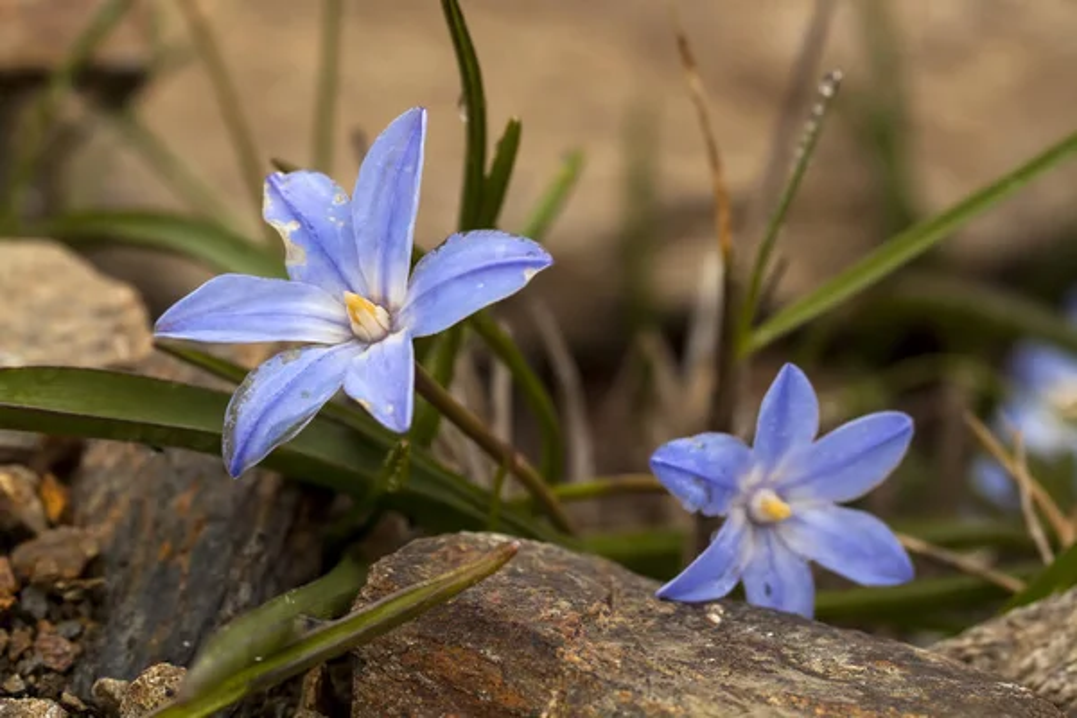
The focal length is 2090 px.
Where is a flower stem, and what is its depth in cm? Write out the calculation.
Location: (492, 446)
Edge pixels: (415, 372), (573, 530)
Span in the image = √((573 - 415)² + (530 - 372)²) = 223 px
Actual span ≈ 2.3 cm
Distance = focal length · actual span / span in the image = 2090 · 2.3 / 223 = 21.6 cm
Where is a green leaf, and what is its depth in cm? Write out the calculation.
Location: (166, 237)
Edge pixels: (36, 225), (279, 259)
Span in the image = √((279 - 36)² + (259 - 225)²) = 245 px
Actual span ≈ 3.2 cm
Distance = focal length · actual span / span in the image = 2090 · 3.2 / 245 = 27.3 cm
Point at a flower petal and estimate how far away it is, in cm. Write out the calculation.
Location: (388, 207)
Edge pixels: (377, 302), (401, 115)
Span in the image = √((401 - 377)² + (302 - 115)²) = 189 px
Actual span ≈ 1.7 cm
Distance = focal length · actual span / span in the image = 2090 · 1.7 / 189 = 18.8 cm
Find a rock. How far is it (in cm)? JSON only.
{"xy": [54, 555], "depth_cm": 21.1}
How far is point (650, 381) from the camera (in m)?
0.333
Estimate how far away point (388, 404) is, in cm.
17.7
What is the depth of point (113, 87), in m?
0.343
